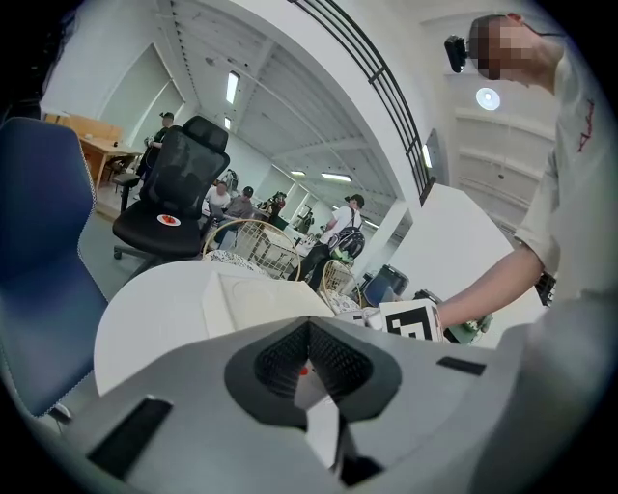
[request] What's the straight distance from the point at column 321, row 123 over to the point at column 377, row 201 (m)? Answer in a sentence.
[reply] Taking depth into account, the point at column 321, row 123 and the point at column 377, row 201 are 2.55 m apart.
[request] What's the straight distance from the point at column 298, row 187 over to the point at column 399, row 157 (m)? Answer in a sentence.
[reply] Taking depth into account, the point at column 298, row 187 and the point at column 399, row 157 are 4.58 m apart.
[request] What's the straight distance from the point at column 373, row 147 over to the point at column 411, row 160 (m)? Answer in a sentence.
[reply] Taking depth into account, the point at column 373, row 147 and the point at column 411, row 160 are 1.42 m apart.
[request] Which one is closer up, the point at column 321, row 123 or the point at column 373, row 147? Answer in a sentence.
[reply] Weighing the point at column 321, row 123 against the point at column 373, row 147 for camera distance, the nearer is the point at column 373, row 147.
[request] For this image, determine the depth of the point at column 411, row 160. Report lengths in m. Answer in a sentence.
[reply] The distance between the lens and the point at column 411, row 160 is 2.41 m.
